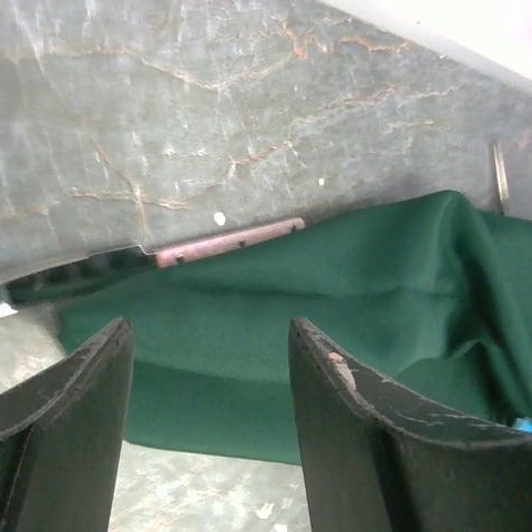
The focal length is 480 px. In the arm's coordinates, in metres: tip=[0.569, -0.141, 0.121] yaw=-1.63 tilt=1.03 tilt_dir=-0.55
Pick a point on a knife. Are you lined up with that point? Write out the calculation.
Knife: at (115, 272)
Spot straight below the gripper: (84, 305)
Gap right in the picture ≈ 0.022 m
Gap up in the picture ≈ 0.015 m
Picture right, in the arm's axes = (cos(yaw), sin(yaw)) = (cos(-1.63), sin(-1.63)) = (-0.059, -0.998)
Picture up, in the arm's axes = (-sin(yaw), cos(yaw)) = (0.998, -0.059)
Move = gap right · picture right + gap up · picture up = 0.022 · (-0.059, -0.998) + 0.015 · (0.998, -0.059) = (0.014, -0.023) m
New position = tip + move = (0.569, -0.141) + (0.014, -0.023) = (0.583, -0.164) m
Length of the move = √(0.014² + (-0.023)²) = 0.027 m
Lined up (within 0.02 m)? 0.027 ≥ 0.02, so no
